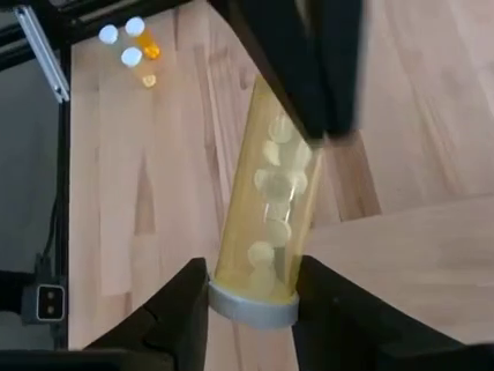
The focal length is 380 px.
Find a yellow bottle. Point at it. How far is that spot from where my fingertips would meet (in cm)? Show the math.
Where the fingertips would meet: pixel (255, 271), depth ≈ 10.9 cm
Yellow bottle: pixel (137, 32), depth ≈ 50.9 cm
Ahead = object depth − fingertip depth = 50.9 − 10.9 = 40.0 cm
Right of the fingertips ≈ -12.1 cm
Down from the fingertips ≈ -25.8 cm
Distance = √(ahead² + right² + down²) = √(40.0² + (-12.1)² + (-25.8)²) = 49.1 cm
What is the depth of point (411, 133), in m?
0.418
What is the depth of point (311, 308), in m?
0.086
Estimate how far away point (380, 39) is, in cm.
45.9
